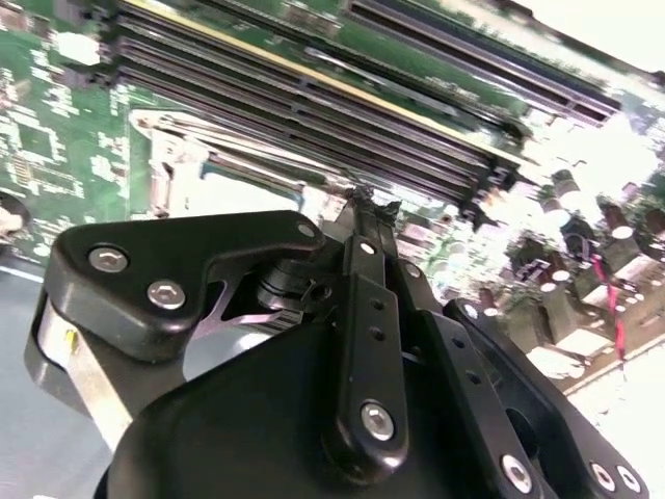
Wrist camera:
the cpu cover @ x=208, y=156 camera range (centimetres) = 15.9
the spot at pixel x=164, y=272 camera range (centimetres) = 7.6
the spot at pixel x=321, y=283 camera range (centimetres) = 11.1
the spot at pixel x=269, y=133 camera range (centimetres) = 15.2
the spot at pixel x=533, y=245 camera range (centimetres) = 17.3
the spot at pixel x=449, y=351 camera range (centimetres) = 8.6
